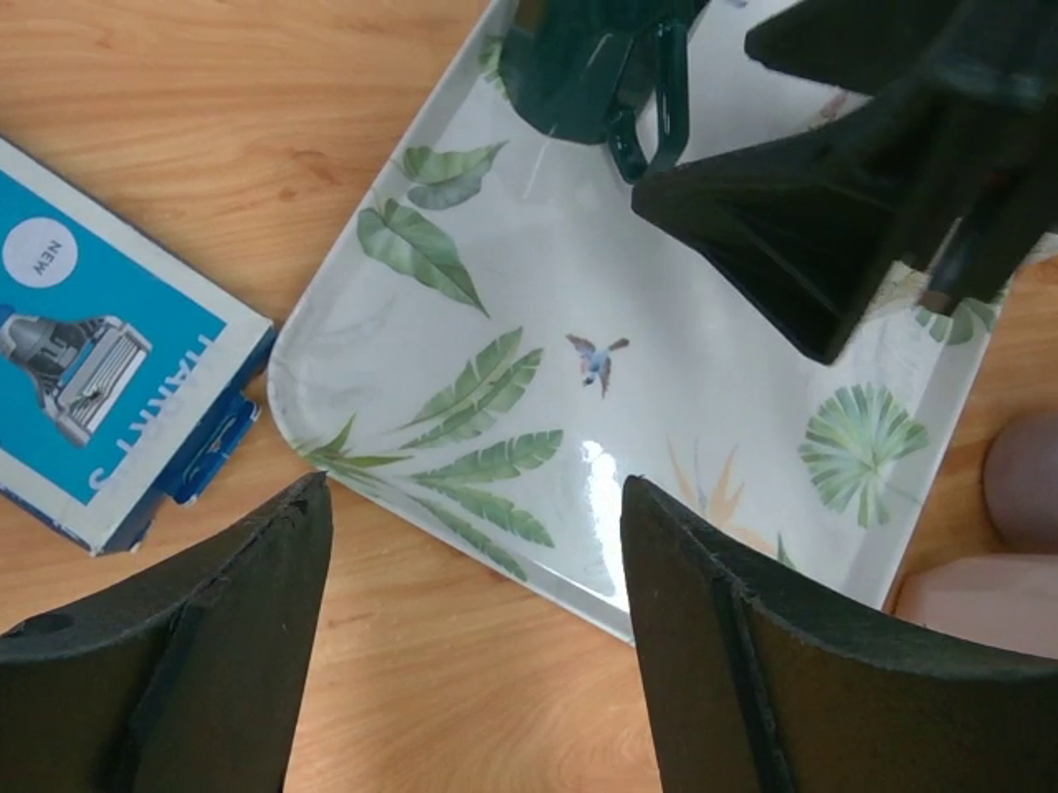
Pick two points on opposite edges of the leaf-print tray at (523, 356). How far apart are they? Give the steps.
Actual span ≈ 30.8 cm
Opposite edges: (363, 202), (906, 543)
Apparent span = √((906 − 363)² + (543 − 202)²) = 641 px
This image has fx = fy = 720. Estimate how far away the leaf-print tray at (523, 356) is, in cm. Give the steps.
Distance = focal length × actual span ÷ apparent span = 720 × 30.8 ÷ 641 = 34.6 cm
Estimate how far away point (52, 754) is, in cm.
5.5
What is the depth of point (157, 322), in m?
0.29
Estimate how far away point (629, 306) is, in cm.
35.1
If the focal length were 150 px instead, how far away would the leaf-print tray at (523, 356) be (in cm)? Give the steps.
Distance = focal length × actual span ÷ apparent span = 150 × 30.8 ÷ 641 = 7.2 cm
